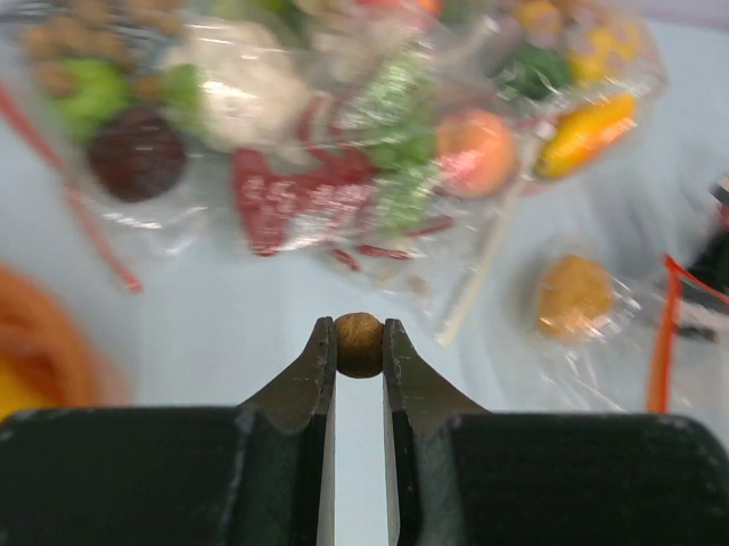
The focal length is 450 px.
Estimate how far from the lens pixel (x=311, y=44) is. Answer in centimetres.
~35.1 cm
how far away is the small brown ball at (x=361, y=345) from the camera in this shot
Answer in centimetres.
~12.8 cm
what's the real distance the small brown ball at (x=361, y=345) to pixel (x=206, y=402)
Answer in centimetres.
~23.8 cm
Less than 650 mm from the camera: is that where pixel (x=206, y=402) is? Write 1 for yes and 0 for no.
1
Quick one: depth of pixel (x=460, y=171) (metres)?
~0.362 m
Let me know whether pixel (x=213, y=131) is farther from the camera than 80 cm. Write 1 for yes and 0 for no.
0
